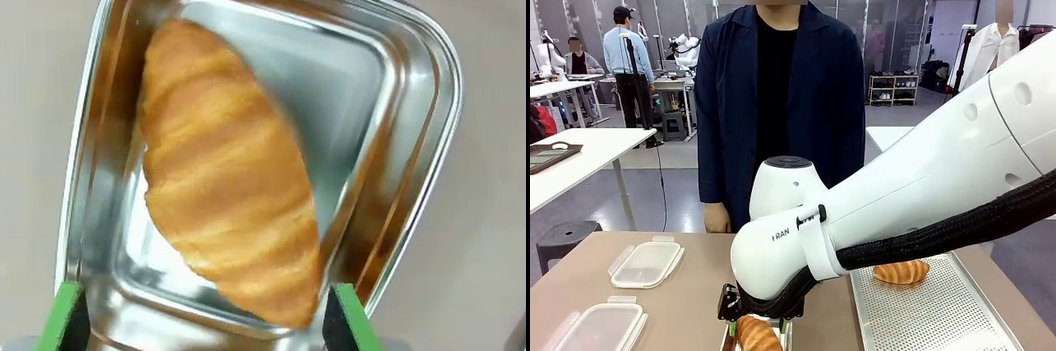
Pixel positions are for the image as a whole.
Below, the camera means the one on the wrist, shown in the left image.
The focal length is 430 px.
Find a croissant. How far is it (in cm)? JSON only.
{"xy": [228, 192], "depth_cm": 15.9}
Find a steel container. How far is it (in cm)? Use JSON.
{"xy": [405, 85], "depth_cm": 16.5}
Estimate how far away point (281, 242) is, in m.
0.164
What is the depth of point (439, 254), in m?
0.203
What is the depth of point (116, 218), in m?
0.208
